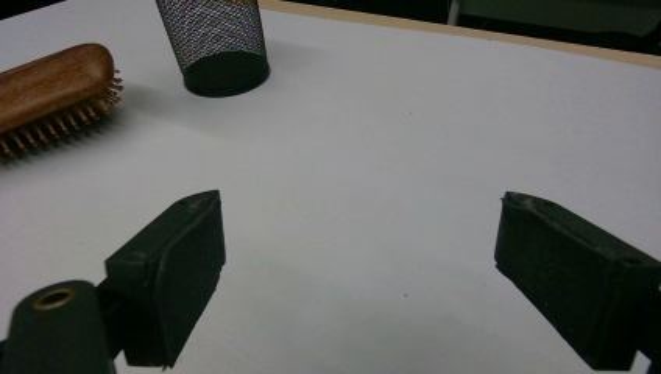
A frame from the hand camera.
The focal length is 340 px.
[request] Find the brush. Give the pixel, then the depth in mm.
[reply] (50,86), 241 mm
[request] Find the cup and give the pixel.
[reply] (214,42)
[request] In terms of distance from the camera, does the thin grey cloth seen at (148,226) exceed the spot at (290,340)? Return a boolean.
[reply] This image doesn't seem to have a thin grey cloth in it.
